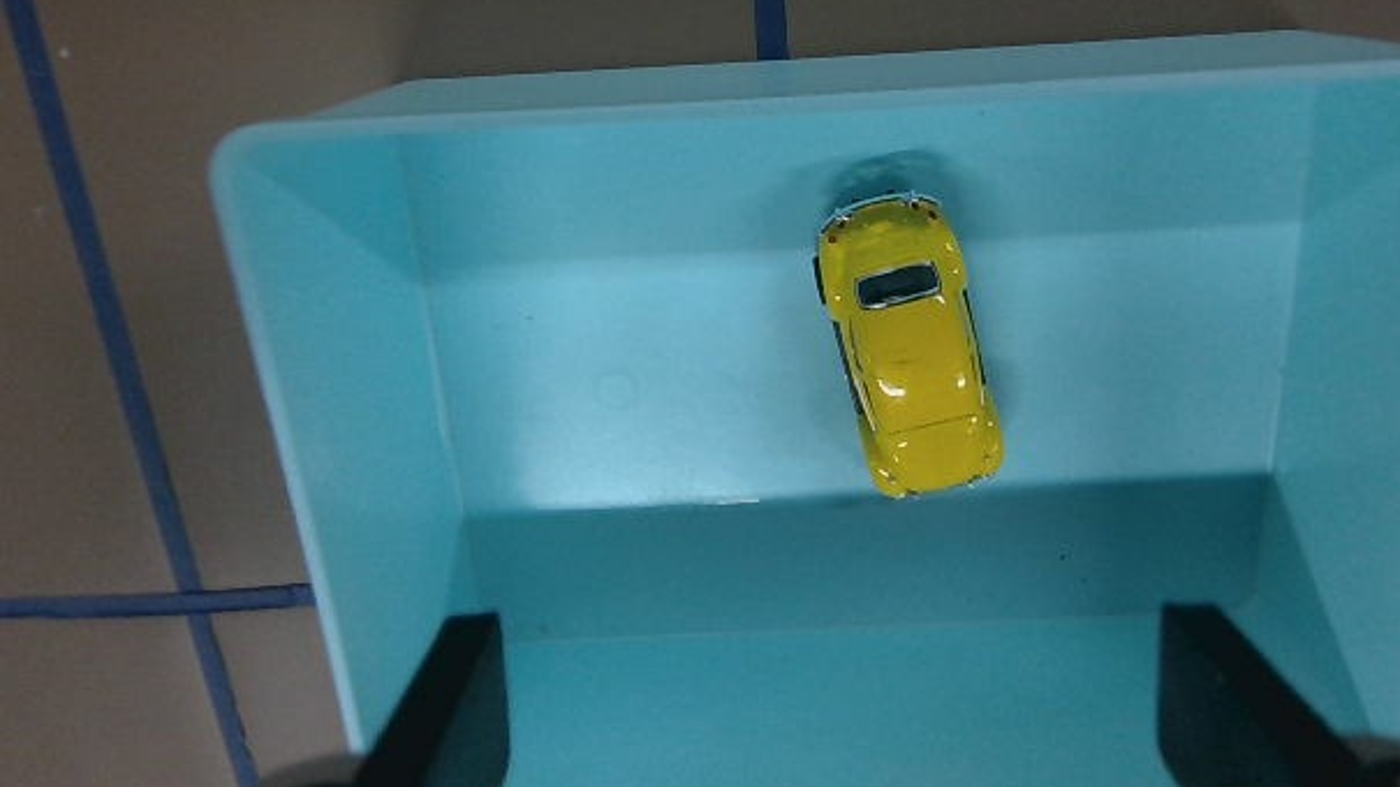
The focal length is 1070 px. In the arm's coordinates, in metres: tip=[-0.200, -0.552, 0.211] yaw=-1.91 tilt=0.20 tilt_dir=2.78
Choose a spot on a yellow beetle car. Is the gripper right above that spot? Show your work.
Yellow beetle car: pixel (887, 267)
Going straight down, the gripper lands at: (785, 238)
Error right in the image: about 0.031 m
Error up in the image: about -0.001 m
Image right, in the arm's axes = (cos(yaw), sin(yaw)) = (cos(-1.91), sin(-1.91)) = (-0.333, -0.943)
Image up, in the arm's axes = (-sin(yaw), cos(yaw)) = (0.943, -0.333)
Move = error right * image right + error up * image up = 0.031 * (-0.333, -0.943) + (-0.001) * (0.943, -0.333) = (-0.011, -0.029) m
New position = tip + move = (-0.200, -0.552) + (-0.011, -0.029) = (-0.211, -0.581) m
Length of the move = sqrt((-0.011)^2 + (-0.029)^2) = 0.031 m
Lined up (within 0.02 m)? 0.031 >= 0.02, so no
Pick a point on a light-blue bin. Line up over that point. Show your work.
Light-blue bin: pixel (542, 339)
Going straight down, the gripper lands at: (785, 238)
Error right in the image: about -0.085 m
Error up in the image: about -0.036 m
Image right, in the arm's axes = (cos(yaw), sin(yaw)) = (cos(-1.91), sin(-1.91)) = (-0.333, -0.943)
Image up, in the arm's axes = (-sin(yaw), cos(yaw)) = (0.943, -0.333)
Move = error right * image right + error up * image up = -0.085 * (-0.333, -0.943) + (-0.036) * (0.943, -0.333) = (-0.006, 0.092) m
New position = tip + move = (-0.200, -0.552) + (-0.006, 0.092) = (-0.206, -0.460) m
Length of the move = sqrt((-0.006)^2 + 0.092^2) = 0.092 m
Already lined up (within 0.02 m)? 0.092 >= 0.02, so no
